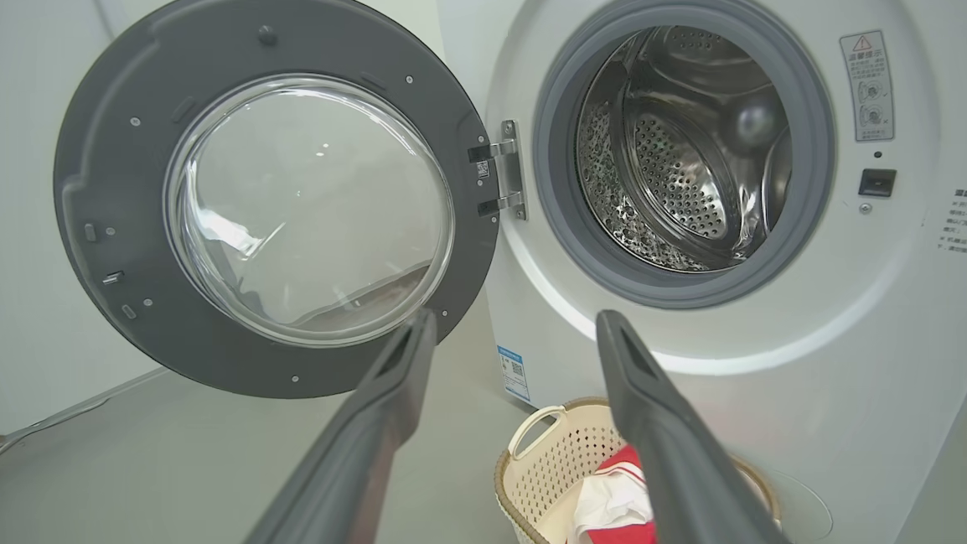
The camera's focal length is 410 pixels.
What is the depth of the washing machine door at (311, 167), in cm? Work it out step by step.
Actual size ~ 41.2 cm
Edges: (86, 290), (460, 87)
Size in the image = sqrt((460 - 86)**2 + (290 - 87)**2) = 426 px
Depth = focal length * actual size / size in the image = 410 * 41.2 / 426 = 39.7 cm
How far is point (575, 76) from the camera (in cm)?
44.1
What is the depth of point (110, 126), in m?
0.33
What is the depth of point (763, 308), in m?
0.40
